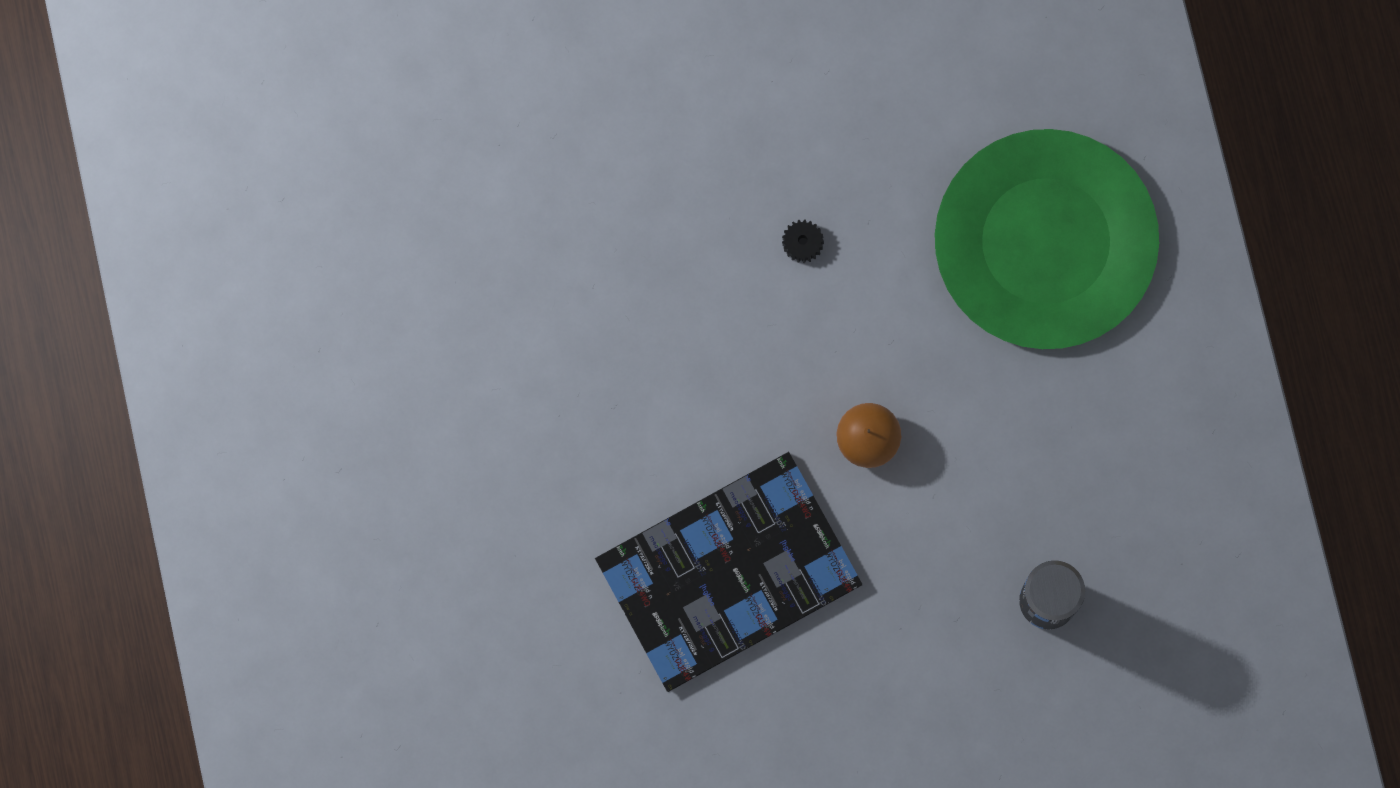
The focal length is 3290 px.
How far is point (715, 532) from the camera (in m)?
3.040
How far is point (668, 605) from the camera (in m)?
3.034
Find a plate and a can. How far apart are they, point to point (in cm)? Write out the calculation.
Plate: pixel (1046, 239), depth ≈ 306.9 cm
Can: pixel (1052, 594), depth ≈ 289.5 cm
Gap in the image plane ≈ 32.1 cm
Depth gap = 306.9 - 289.5 = 17.4 cm
Total distance = √(gap in the image plane² + depth gap²) = √(32.1² + 17.4²) = 36.5 cm
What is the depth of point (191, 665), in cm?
306.6
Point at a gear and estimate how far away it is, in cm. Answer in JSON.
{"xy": [805, 233], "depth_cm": 307.1}
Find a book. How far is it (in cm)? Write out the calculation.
Location: (728, 571)
Edge pixels: (631, 625), (825, 518)
Size in the image = √((825 - 631)² + (625 - 518)²) = 222 px
Actual size ≈ 20.4 cm
Distance = focal length · actual size / size in the image = 3290 · 20.4 / 222 = 302.3 cm
